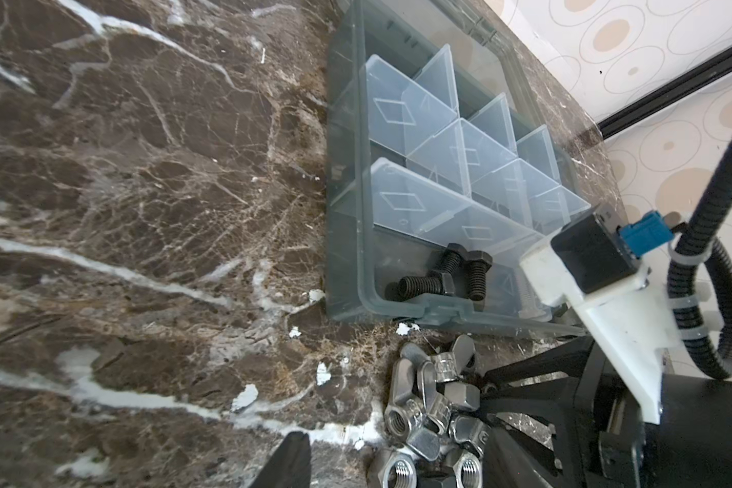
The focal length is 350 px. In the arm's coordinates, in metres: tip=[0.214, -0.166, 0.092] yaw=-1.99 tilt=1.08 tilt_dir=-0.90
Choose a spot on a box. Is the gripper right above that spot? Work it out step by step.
Box: pixel (345, 247)
Going straight down, the gripper lands at: (264, 447)
Error right in the image ≈ 0.015 m
Error up in the image ≈ 0.083 m
Image right, in the arm's axes = (cos(yaw), sin(yaw)) = (cos(-1.99), sin(-1.99)) = (-0.407, -0.913)
Image up, in the arm's axes = (-sin(yaw), cos(yaw)) = (0.913, -0.407)
Move = error right × image right + error up × image up = 0.015 × (-0.407, -0.913) + 0.083 × (0.913, -0.407) = (0.070, -0.047) m
Target = tip + move = (0.214, -0.166) + (0.070, -0.047) = (0.284, -0.213) m
Distance to move = √(0.070² + (-0.047)²) = 0.084 m
Lined up (within 0.02 m)? 0.084 ≥ 0.02, so no
